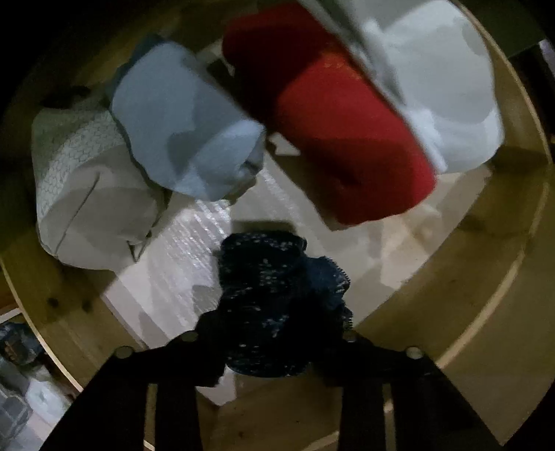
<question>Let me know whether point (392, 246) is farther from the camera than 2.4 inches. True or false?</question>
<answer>true</answer>
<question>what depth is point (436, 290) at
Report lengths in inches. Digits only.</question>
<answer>5.5</answer>
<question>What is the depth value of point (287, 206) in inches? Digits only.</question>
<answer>5.3</answer>
